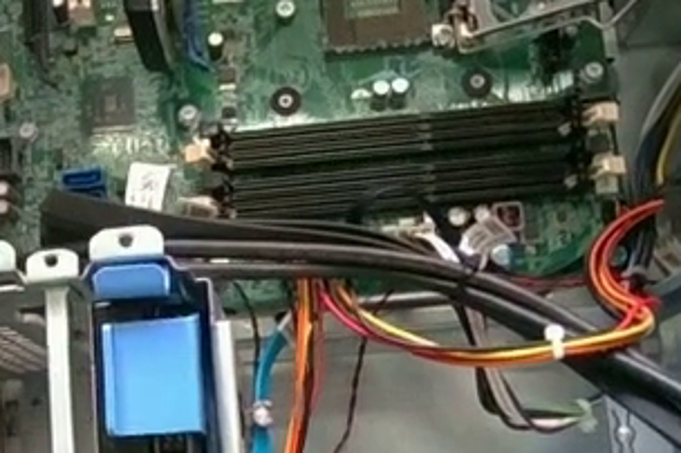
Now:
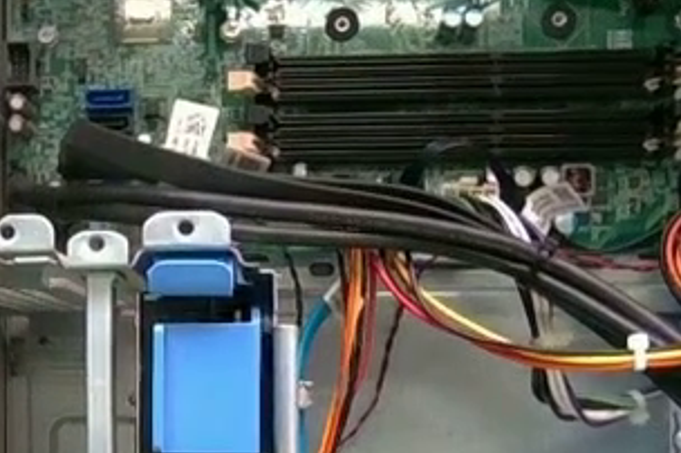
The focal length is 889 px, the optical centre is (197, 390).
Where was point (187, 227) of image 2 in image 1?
[126, 240]
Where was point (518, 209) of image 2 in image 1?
[454, 243]
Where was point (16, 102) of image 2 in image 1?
[1, 188]
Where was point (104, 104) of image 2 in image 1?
[79, 184]
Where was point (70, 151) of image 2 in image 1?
[47, 219]
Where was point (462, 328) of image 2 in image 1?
[397, 338]
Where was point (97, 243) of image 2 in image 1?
[51, 260]
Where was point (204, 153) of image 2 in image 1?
[159, 206]
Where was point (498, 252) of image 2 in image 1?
[426, 272]
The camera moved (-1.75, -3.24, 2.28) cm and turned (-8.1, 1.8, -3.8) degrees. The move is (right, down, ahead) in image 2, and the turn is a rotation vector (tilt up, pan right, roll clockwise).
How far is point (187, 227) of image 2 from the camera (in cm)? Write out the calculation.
In image 1: (126, 240)
Lens distortion: small
Without the rotation = (126, 240) rotated by (8.1, -1.8, 3.8) degrees = (110, 101)
Parallax in y = 101 - 227 = -126 px
Pixels from centre = 101 - 390 = -289 px
Depth = (focal length * move down - pixels from centre * move ahead) / parallax = (889 * (-3.24) - (-289) * 2.28) / (-126) = (-2880.36 - (-658.92)) / (-126) = -2221.44 / (-126) = 17.6 cm
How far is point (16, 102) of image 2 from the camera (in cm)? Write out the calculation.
In image 1: (1, 188)
Lens distortion: small
Without the rotation = (1, 188) rotated by (8.1, -1.8, 3.8) degrees = (-19, 34)
Parallax in y = 34 - 102 = -68 px
Pixels from centre = 34 - 390 = -356 px
Depth = (focal length * move down - pixels from centre * move ahead) / parallax = (889 * (-3.24) - (-356) * 2.28) / (-68) = (-2880.36 - (-811.68)) / (-68) = -2068.68 / (-68) = 30.4 cm
